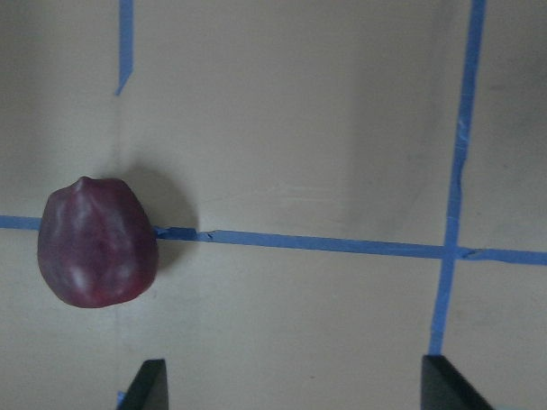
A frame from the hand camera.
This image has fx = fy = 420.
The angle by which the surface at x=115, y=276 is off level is 30°.
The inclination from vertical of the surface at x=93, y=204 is 70°.
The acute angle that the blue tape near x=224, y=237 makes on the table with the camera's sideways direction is 4°.
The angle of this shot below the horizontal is 81°.
